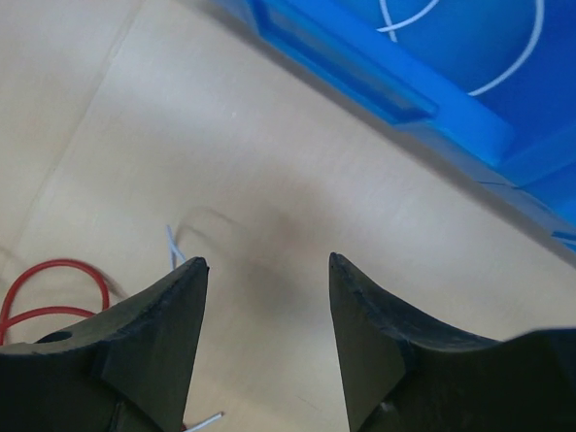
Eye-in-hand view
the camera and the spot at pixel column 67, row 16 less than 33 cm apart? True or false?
true

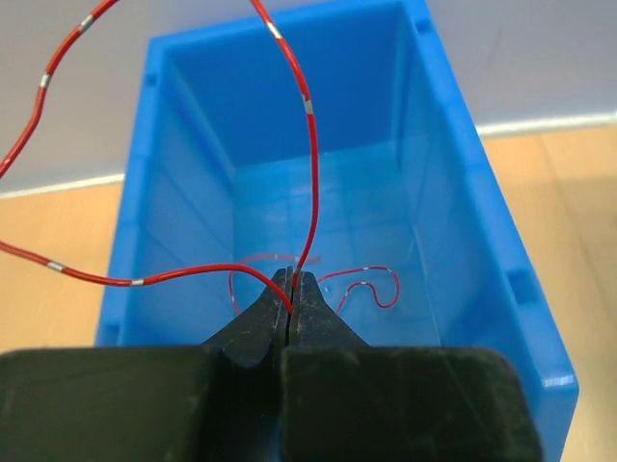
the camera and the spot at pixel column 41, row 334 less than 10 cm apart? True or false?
false

